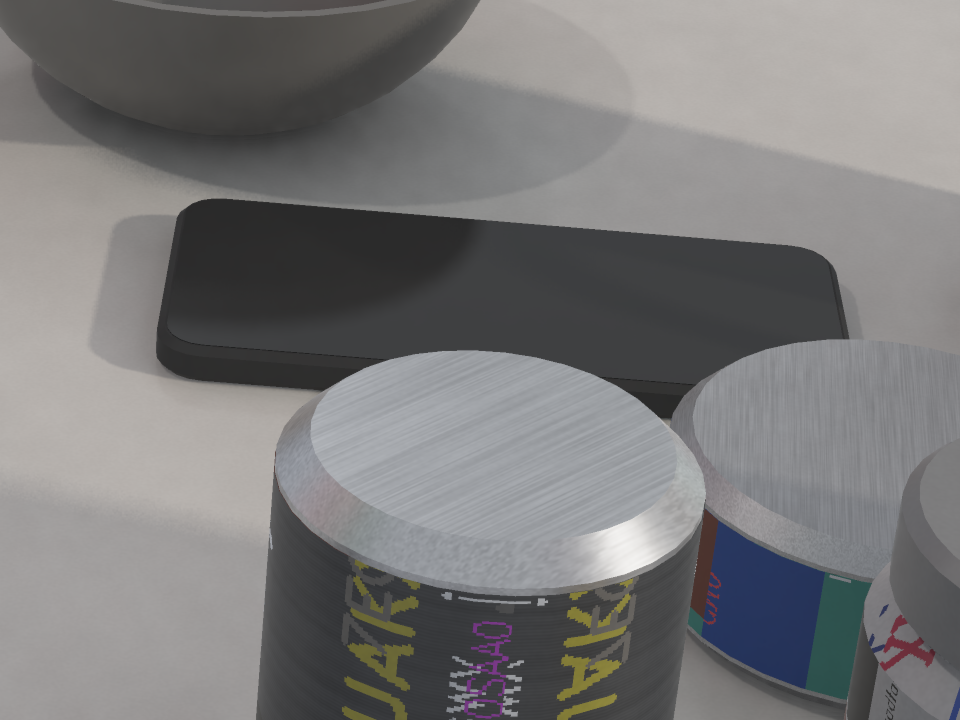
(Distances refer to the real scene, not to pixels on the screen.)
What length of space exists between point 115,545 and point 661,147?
22.4 cm

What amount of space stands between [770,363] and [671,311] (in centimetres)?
7.4

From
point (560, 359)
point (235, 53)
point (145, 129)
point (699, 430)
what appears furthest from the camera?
point (145, 129)

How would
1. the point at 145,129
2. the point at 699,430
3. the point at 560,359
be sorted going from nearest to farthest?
the point at 699,430 < the point at 560,359 < the point at 145,129

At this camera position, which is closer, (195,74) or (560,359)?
(560,359)

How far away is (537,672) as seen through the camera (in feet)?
1.279

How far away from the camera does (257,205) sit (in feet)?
2.400

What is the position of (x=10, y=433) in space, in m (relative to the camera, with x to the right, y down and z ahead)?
(-0.093, 0.014, 0.654)

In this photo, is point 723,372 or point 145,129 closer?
point 723,372

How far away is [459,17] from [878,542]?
0.741ft

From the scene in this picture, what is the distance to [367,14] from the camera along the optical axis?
0.734m

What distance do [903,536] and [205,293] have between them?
285 mm

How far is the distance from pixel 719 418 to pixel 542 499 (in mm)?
224

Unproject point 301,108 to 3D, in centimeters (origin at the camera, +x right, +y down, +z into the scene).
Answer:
(-4.1, -5.7, 75.5)

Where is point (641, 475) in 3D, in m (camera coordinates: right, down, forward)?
(0.020, 0.014, 0.400)

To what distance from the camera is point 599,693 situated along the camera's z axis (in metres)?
0.396

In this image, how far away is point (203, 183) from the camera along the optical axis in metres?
0.757

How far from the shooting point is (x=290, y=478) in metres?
0.398

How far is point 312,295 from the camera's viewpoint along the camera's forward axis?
697 millimetres

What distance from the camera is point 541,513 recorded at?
39.1 centimetres

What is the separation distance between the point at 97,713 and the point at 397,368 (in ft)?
0.582

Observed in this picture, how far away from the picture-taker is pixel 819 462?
1.979 ft
